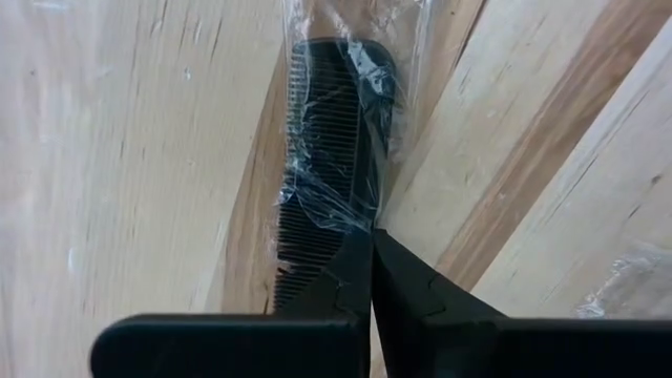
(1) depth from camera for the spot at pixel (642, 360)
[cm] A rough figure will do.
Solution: approx. 4 cm
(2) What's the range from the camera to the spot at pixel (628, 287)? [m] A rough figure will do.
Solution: approx. 0.09 m
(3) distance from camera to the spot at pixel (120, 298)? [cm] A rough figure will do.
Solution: approx. 9 cm
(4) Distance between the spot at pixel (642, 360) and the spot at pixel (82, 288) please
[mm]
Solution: approx. 108 mm
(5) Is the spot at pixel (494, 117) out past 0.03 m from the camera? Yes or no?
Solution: yes
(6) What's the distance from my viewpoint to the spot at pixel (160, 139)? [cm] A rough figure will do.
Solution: approx. 6 cm
